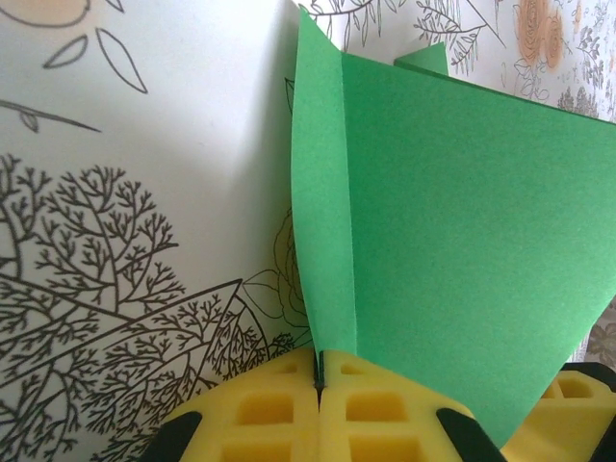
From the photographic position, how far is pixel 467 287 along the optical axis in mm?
102

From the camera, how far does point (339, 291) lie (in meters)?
0.100

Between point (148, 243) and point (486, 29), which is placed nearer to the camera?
point (148, 243)

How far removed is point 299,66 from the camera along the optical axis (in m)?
0.083

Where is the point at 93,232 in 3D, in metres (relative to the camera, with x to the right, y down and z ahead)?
(-0.036, 0.000, 0.061)

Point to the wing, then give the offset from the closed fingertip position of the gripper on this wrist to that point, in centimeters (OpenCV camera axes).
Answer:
(462, 242), offset (3.9, -3.2, 0.6)

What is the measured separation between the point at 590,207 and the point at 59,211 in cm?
11.7

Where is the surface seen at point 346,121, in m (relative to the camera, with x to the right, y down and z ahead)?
(0.009, -0.028, 0.097)

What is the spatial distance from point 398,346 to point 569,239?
0.054 meters

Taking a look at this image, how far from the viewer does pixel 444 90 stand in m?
0.093

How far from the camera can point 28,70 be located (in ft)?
0.170

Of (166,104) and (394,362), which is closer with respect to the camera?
(166,104)

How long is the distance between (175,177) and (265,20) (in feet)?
0.125

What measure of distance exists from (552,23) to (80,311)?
0.854 ft

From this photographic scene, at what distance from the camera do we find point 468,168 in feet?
0.315

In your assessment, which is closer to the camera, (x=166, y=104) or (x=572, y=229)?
(x=166, y=104)

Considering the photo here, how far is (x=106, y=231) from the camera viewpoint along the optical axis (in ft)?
0.204

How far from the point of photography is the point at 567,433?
141 millimetres
